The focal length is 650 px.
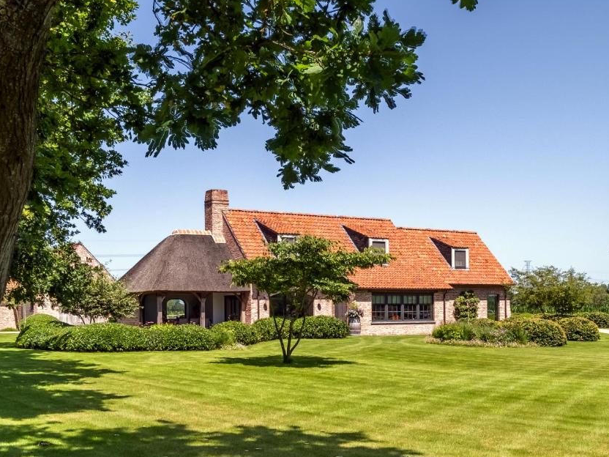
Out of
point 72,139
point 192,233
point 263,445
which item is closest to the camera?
point 263,445

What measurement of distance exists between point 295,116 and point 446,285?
114ft

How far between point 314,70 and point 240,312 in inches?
1251

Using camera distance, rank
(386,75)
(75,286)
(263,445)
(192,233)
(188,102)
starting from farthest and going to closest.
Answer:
(192,233) → (75,286) → (263,445) → (188,102) → (386,75)

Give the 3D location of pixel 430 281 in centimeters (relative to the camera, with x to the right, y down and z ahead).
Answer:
(750, 315, 3864)

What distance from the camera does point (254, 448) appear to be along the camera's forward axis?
31.0ft

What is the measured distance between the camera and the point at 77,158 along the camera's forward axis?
13.4 meters

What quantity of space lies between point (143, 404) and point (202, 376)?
4518mm

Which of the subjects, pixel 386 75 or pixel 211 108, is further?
pixel 211 108

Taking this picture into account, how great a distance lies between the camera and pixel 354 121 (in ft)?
16.0

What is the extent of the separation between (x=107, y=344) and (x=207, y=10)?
2203 cm

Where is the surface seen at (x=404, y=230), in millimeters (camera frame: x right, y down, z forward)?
(6536, 120, 42585)

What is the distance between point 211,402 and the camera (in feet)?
44.4

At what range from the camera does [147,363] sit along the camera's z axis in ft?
69.3

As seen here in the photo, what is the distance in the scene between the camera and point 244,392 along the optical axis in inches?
589

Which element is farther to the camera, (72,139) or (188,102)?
(72,139)

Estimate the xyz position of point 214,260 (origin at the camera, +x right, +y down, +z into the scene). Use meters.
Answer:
(-4.84, 1.72, 35.07)

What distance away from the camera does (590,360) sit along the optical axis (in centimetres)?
2342

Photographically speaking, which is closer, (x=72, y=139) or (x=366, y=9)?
(x=366, y=9)

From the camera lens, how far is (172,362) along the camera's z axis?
2123cm

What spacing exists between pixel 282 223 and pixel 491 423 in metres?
27.2

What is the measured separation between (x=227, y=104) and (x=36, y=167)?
2.84m

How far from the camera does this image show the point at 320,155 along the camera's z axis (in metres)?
5.32
